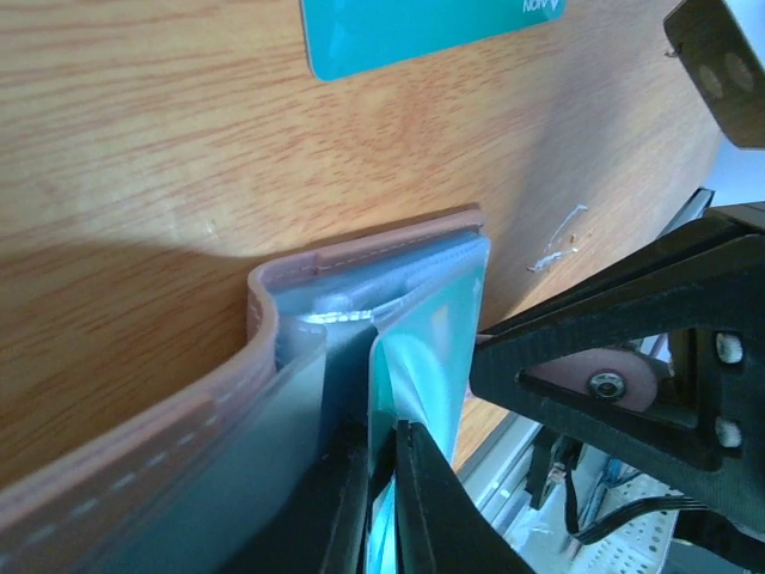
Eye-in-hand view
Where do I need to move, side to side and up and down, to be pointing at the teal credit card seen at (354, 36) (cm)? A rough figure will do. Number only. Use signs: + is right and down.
0, -7
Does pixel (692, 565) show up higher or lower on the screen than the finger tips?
lower
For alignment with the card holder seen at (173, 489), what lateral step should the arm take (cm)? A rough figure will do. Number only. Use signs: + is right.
-3
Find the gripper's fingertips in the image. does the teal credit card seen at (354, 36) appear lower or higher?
higher
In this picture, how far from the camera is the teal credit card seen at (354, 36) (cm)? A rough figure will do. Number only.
7
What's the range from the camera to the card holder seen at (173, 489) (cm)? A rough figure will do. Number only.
6
